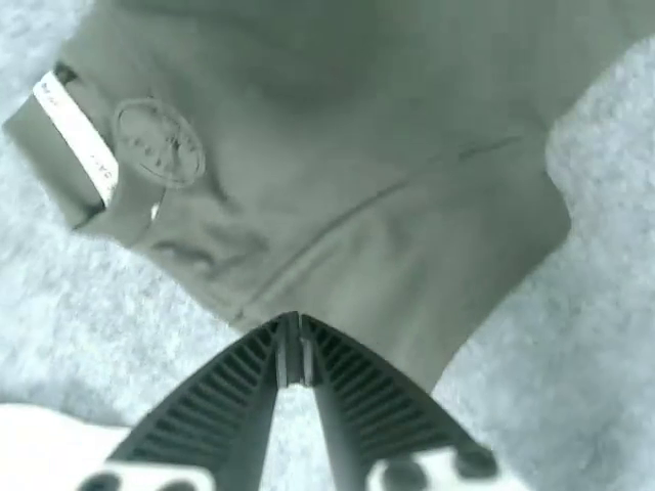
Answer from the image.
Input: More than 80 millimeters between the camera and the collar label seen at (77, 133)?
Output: Yes.
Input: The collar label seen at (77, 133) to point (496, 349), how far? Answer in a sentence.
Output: As the crow flies, the collar label seen at (77, 133) to point (496, 349) is 201 millimeters.
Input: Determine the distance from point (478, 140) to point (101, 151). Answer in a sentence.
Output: The distance separating point (478, 140) and point (101, 151) is roughly 148 millimeters.
